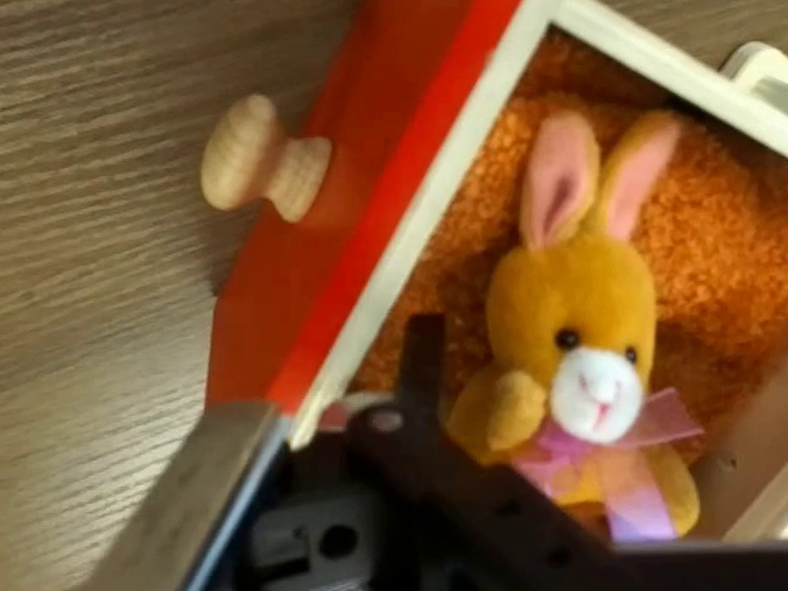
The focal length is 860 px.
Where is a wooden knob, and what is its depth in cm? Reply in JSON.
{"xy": [259, 163], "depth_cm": 16.1}
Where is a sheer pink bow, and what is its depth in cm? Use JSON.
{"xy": [560, 455], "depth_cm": 17.1}
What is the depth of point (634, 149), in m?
0.180
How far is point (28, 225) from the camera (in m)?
0.214
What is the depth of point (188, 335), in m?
0.242
